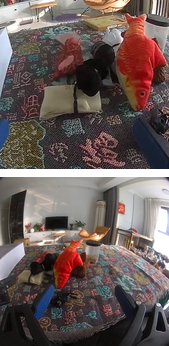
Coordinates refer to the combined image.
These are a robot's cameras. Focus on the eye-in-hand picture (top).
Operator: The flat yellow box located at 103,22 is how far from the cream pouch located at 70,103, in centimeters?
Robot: About 48.2 centimeters.
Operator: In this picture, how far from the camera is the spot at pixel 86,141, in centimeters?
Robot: The depth is 22.9 centimeters.
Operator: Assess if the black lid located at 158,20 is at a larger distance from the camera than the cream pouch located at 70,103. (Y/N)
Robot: Y
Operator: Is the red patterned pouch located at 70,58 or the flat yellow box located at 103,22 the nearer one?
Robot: Going with the red patterned pouch.
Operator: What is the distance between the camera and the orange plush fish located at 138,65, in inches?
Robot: That's 10.9 inches.
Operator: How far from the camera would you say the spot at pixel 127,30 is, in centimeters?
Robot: Somewhere near 32.1 centimeters.
